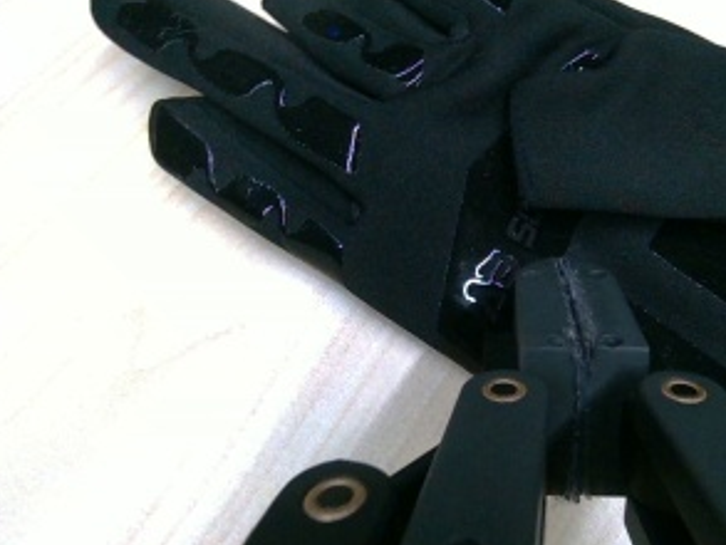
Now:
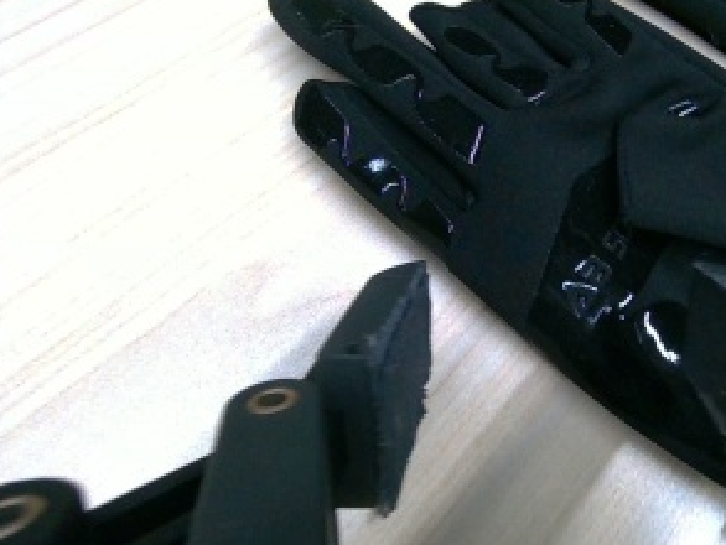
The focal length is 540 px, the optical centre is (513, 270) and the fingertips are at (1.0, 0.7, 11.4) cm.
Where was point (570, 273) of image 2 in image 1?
[474, 275]
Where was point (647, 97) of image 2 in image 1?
[541, 56]
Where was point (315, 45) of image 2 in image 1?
[154, 60]
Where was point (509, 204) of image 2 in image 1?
[398, 209]
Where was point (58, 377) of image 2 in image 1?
out of view
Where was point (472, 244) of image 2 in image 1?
[365, 259]
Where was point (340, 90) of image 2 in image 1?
[195, 107]
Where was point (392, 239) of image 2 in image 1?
[282, 261]
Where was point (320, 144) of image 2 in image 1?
[184, 173]
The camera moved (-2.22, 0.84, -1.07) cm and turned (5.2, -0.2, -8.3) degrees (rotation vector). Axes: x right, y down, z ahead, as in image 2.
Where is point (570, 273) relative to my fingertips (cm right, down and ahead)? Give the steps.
Same point in image 1: (474, 275)
Lens distortion: small
With the camera's turn undone = (474, 275) rotated by (-5.2, 0.2, 8.3) degrees = (472, 318)
Shift in x = 472 − 570 = -98 px
Pixels from centre = 472 − 513 = -41 px
Depth = (focal length × move right − pixels from centre × move ahead) ÷ shift = (540 × (-2.22) − (-41) × (-1.07)) ÷ (-98) = (-1198.8 − 43.87) ÷ (-98) = -1242.67 ÷ (-98) = 12.7 cm
Right of the camera = (x − centre x) × depth ÷ focal length = (570 − 513) × 12.7 ÷ 540 = 1.3 cm
Down from the camera = (y − centre y) × depth ÷ focal length = (273 − 270) × 12.7 ÷ 540 = 0.1 cm
Offset = (right, down, depth) − fingertips = (1.3, 0.1, 12.7) − (1.0, 0.7, 11.4) = (0.3, -0.6, 1.3) cm
Is that point where the fingertips would close? maybe
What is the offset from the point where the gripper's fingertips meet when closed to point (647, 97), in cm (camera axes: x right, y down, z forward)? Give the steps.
Same point in image 1: (541, 56)
Lens distortion: small
With the camera's turn undone = (541, 56) rotated by (-5.2, 0.2, 8.3) degrees = (568, 117)
Shift in x = 568 − 647 = -79 px
Pixels from centre = 568 − 513 = 55 px
Depth = (focal length × move right − pixels from centre × move ahead) ÷ shift = (540 × (-2.22) − 55 × (-1.07)) ÷ (-79) = (-1198.8 − (-58.85)) ÷ (-79) = -1139.95 ÷ (-79) = 14.4 cm
Right of the camera = (x − centre x) × depth ÷ focal length = (647 − 513) × 14.4 ÷ 540 = 3.6 cm
Down from the camera = (y − centre y) × depth ÷ focal length = (97 − 270) × 14.4 ÷ 540 = -4.6 cm
Offset = (right, down, depth) − fingertips = (3.6, -4.6, 14.4) − (1.0, 0.7, 11.4) = (2.6, -5.3, 3.0) cm
Is that point where the fingertips would close? no
